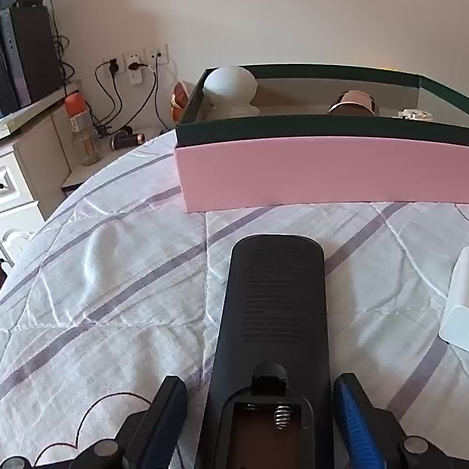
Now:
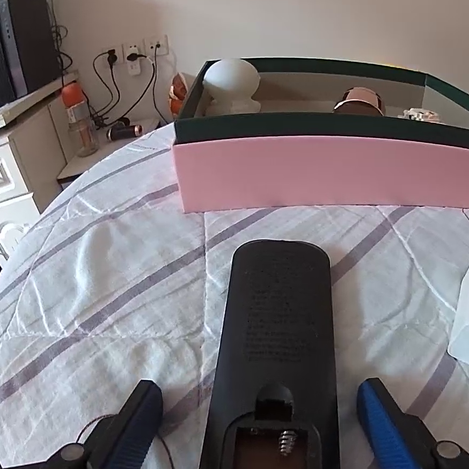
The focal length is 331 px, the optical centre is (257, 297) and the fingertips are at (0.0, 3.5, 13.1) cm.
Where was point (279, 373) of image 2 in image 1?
[274, 353]
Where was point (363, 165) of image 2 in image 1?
[356, 164]
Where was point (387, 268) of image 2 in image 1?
[379, 260]
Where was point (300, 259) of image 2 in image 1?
[295, 252]
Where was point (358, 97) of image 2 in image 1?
[352, 100]
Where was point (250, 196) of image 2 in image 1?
[249, 196]
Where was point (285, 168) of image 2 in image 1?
[282, 168]
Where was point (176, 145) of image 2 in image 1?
[178, 148]
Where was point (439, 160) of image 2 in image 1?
[432, 157]
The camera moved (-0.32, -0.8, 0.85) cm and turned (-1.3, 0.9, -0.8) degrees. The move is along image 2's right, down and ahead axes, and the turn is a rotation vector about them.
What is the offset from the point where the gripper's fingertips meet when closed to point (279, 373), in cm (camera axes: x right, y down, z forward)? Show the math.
Same point in image 1: (274, 353)
Lens distortion: small
Without the rotation = (274, 353) rotated by (1.3, -0.9, 0.8) degrees = (268, 345)
Disparity in y = 345 − 373 = -28 px
Pixels from centre = 345 − 297 = 48 px
Depth = (focal length × move down − pixels from centre × move ahead) ÷ disparity = (331 × (-0.8) − 48 × 0.85) ÷ (-28) = (-264.8 − 40.8) ÷ (-28) = -305.6 ÷ (-28) = 10.9 cm
Right of the camera = (x − centre x) × depth ÷ focal length = (279 − 257) × 10.9 ÷ 331 = 0.7 cm
Down from the camera = (y − centre y) × depth ÷ focal length = (373 − 297) × 10.9 ÷ 331 = 2.5 cm
From the fingertips = (right, down, depth) − fingertips = (0.7, 2.5, 10.9) − (0.0, 3.5, 13.1) = (0.7, -1.0, -2.2) cm
Would closing now pinch that exact spot? maybe
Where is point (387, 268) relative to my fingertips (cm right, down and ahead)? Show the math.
Same point in image 1: (379, 260)
Lens distortion: small
Without the rotation = (379, 260) rotated by (1.3, -0.9, 0.8) degrees = (374, 254)
Disparity in y = 254 − 268 = -14 px
Pixels from centre = 254 − 297 = -43 px
Depth = (focal length × move down − pixels from centre × move ahead) ÷ disparity = (331 × (-0.8) − (-43) × 0.85) ÷ (-14) = (-264.8 − (-36.55)) ÷ (-14) = -228.25 ÷ (-14) = 16.3 cm
Right of the camera ≈ 6.8 cm
Down from the camera ≈ -1.5 cm
From the fingertips = (right, down, depth) − fingertips = (6.8, -1.5, 16.3) − (0.0, 3.5, 13.1) = (6.8, -5.0, 3.2) cm
Would closing now pinch that exact spot? no
